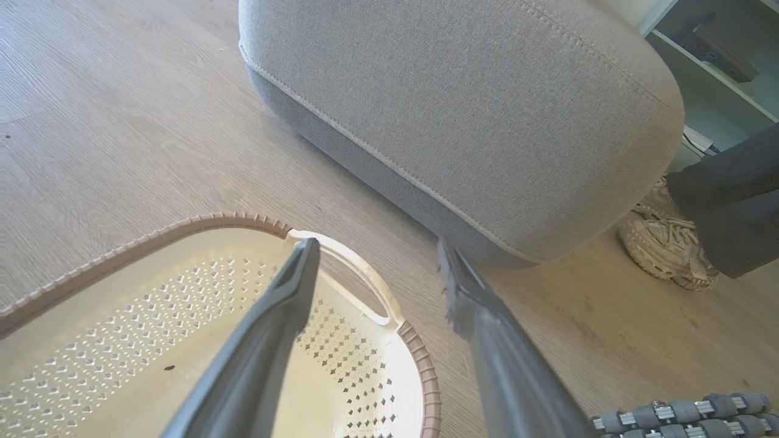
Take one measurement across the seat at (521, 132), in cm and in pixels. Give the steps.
True size ~ 48.3 cm
Opposite edges: (297, 132), (681, 132)
Apparent size = 681 - 297 = 384 px
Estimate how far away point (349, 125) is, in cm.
40.4
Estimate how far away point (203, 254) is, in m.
0.232
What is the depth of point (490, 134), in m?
0.324
